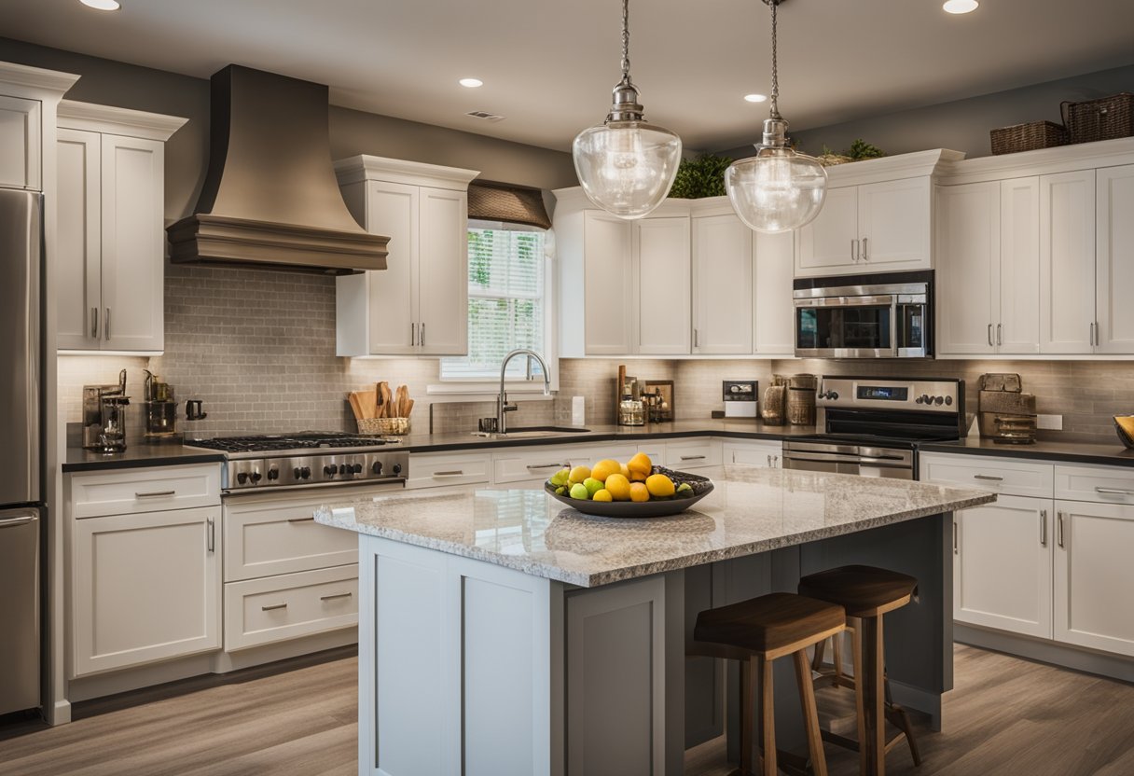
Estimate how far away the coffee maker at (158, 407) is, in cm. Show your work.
Edge pixels: (150, 370), (148, 437)
Real size ≈ 31.9 cm
Apparent size = √((150 - 148)² + (437 - 370)²) = 67 px
Focal length ≈ 930 px
Depth = focal length × real size / apparent size = 930 × 31.9 / 67 = 442.8 cm
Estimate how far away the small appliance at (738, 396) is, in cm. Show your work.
Edge pixels: (740, 380), (740, 418)
Real size ≈ 25.9 cm
Apparent size = 418 - 380 = 38 px
Depth = focal length × real size / apparent size = 930 × 25.9 / 38 = 633.9 cm
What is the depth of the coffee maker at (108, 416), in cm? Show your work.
Edge pixels: (121, 369), (120, 451)
Real size ≈ 37.1 cm
Apparent size = √((121 - 120)² + (451 - 369)²) = 82 px
Depth = focal length × real size / apparent size = 930 × 37.1 / 82 = 420.8 cm
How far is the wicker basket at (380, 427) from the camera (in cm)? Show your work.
Edge pixels: (357, 427), (410, 425)
Real size ≈ 29.4 cm
Apparent size = √((410 - 357)² + (427 - 425)²) = 53 px
Depth = focal length × real size / apparent size = 930 × 29.4 / 53 = 515.9 cm
